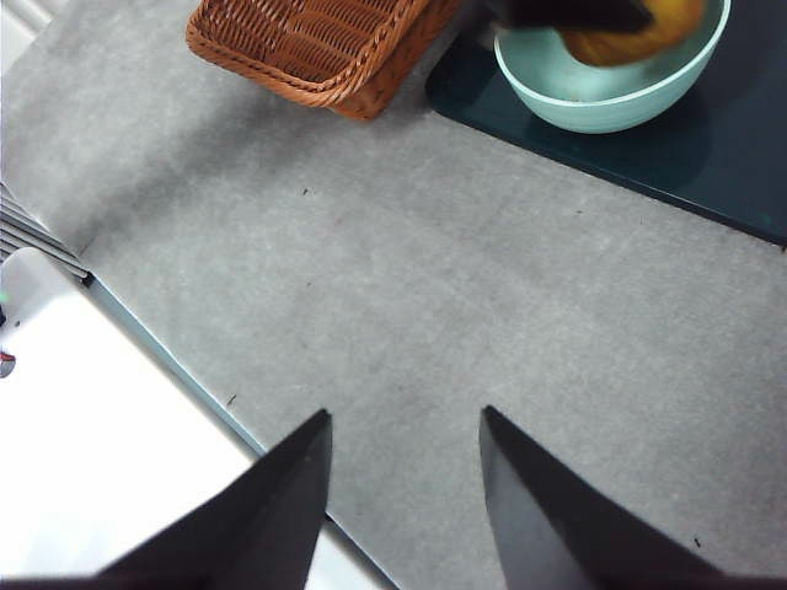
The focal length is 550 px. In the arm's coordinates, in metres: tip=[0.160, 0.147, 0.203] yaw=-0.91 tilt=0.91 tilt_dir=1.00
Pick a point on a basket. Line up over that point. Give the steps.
Basket: at (314, 42)
Going straight down, the gripper lands at: (547, 510)
Gap right in the image ~ -0.143 m
Gap up in the image ~ 0.360 m
Image right, in the arm's axes = (cos(yaw), sin(yaw)) = (cos(-0.91), sin(-0.91)) = (0.614, -0.790)
Image up, in the arm's axes = (-sin(yaw), cos(yaw)) = (0.790, 0.614)
Move = gap right * image right + gap up * image up = -0.143 * (0.614, -0.790) + 0.360 * (0.790, 0.614) = (0.197, 0.334) m
Goal = tip + move = (0.160, 0.147) + (0.197, 0.334) = (0.357, 0.481) m
Length of the move = sqrt(0.197**2 + 0.334**2) = 0.388 m
Lined up to begin with (within 0.02 m)? 0.388 >= 0.02, so no
